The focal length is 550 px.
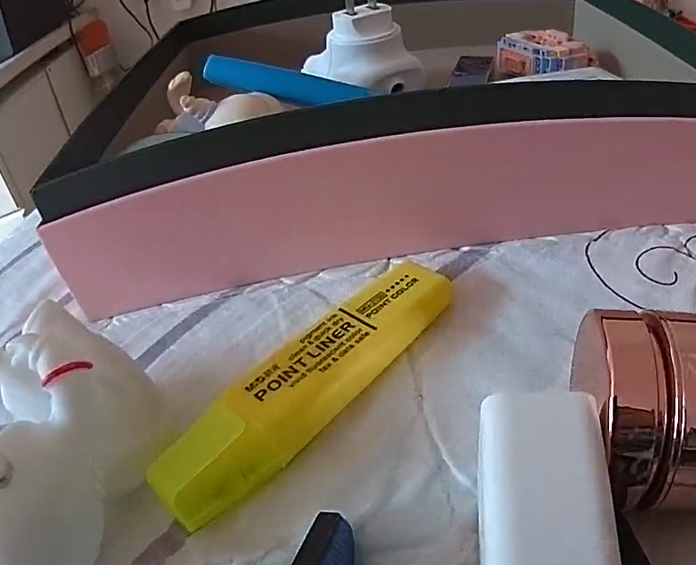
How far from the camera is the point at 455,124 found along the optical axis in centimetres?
16.5

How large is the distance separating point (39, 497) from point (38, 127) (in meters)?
1.12

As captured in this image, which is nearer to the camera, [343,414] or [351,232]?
[343,414]

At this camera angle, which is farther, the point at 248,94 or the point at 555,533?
the point at 248,94

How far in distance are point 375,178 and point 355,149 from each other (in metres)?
0.01

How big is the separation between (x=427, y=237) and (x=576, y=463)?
0.12m

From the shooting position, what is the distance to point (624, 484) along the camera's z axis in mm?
85

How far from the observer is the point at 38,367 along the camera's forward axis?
4.68 inches

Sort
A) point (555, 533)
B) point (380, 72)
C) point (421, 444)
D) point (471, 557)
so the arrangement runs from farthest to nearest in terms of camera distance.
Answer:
point (380, 72) > point (421, 444) > point (471, 557) > point (555, 533)

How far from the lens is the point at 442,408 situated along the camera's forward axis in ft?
0.46

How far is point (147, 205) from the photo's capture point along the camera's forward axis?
0.17 meters

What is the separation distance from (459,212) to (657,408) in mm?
112

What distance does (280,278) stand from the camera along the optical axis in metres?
0.20

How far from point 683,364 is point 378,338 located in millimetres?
82

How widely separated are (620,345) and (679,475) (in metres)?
0.03

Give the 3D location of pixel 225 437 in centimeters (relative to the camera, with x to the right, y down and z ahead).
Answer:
(-3.1, 3.6, 12.8)

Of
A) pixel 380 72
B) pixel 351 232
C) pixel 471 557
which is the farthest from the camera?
pixel 380 72

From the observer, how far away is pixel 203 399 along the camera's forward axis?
15.7 centimetres

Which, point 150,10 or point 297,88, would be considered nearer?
point 297,88

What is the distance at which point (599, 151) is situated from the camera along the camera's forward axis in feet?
0.55

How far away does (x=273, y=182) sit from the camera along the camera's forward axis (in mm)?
174

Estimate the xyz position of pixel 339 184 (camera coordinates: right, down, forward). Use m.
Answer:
(-0.004, -0.031, 0.175)

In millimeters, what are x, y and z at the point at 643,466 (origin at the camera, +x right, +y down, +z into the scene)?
(52, 32, 83)
